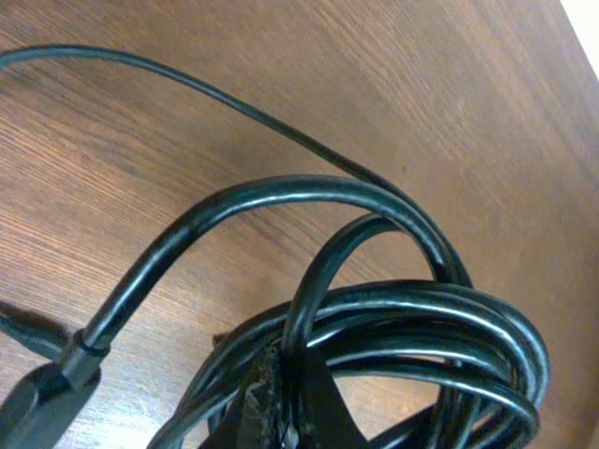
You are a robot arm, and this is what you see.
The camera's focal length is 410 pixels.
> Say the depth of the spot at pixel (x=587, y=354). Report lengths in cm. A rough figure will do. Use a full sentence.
Along the camera's viewing axis, the spot at pixel (x=587, y=354) is 68 cm out.
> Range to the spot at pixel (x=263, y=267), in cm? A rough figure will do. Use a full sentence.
The estimated depth of the spot at pixel (x=263, y=267) from the camera is 32 cm.
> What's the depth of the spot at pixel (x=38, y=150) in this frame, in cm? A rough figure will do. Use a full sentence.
The estimated depth of the spot at pixel (x=38, y=150) from the camera is 23 cm.
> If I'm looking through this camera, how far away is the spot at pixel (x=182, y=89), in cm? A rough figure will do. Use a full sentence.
The camera depth at the spot at pixel (x=182, y=89) is 27 cm.
